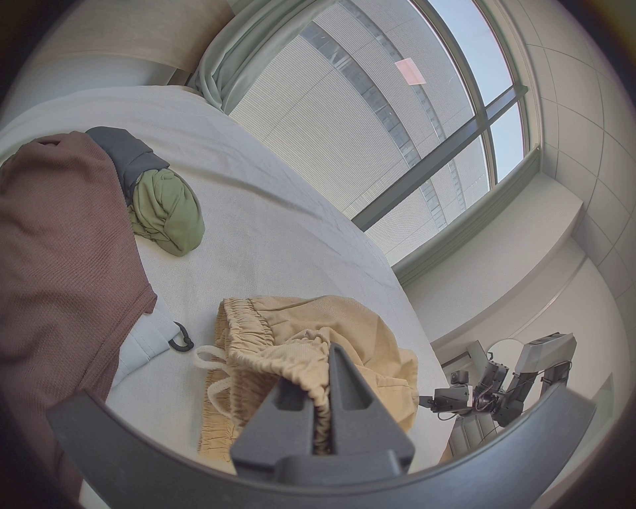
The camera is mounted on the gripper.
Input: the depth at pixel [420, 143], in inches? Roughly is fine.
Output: Approx. 44 in.
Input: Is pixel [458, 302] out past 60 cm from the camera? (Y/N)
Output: Y.
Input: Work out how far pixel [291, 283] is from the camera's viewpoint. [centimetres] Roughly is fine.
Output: Approx. 32 cm.
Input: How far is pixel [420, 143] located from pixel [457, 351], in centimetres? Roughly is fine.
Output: Approx. 248 cm.
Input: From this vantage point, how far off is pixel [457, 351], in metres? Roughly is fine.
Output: Approx. 1.69 m.
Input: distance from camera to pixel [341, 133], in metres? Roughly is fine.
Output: Approx. 1.02 m.
